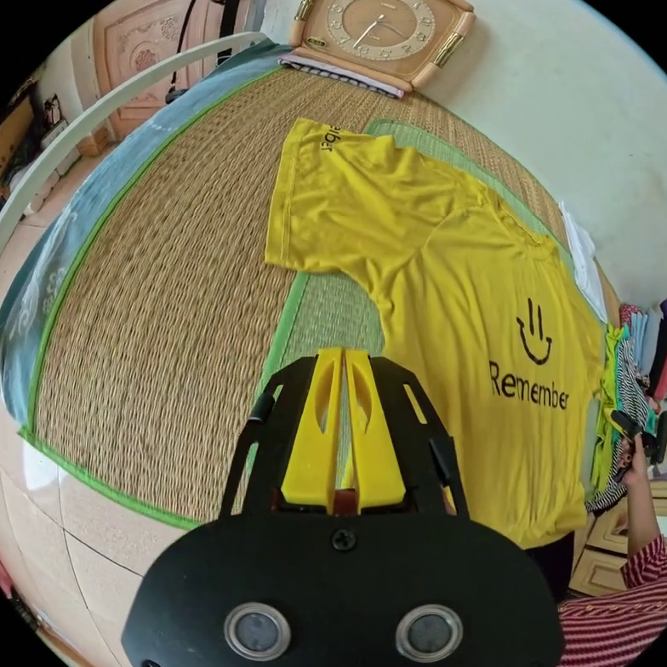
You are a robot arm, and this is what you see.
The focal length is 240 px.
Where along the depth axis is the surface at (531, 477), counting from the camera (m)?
roughly 0.239 m
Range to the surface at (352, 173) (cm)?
roughly 26.1 cm
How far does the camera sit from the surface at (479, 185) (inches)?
roughly 13.2 in
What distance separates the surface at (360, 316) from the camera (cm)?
roughly 22.4 cm
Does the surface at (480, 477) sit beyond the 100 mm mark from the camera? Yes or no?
yes
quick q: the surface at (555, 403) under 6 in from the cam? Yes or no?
no
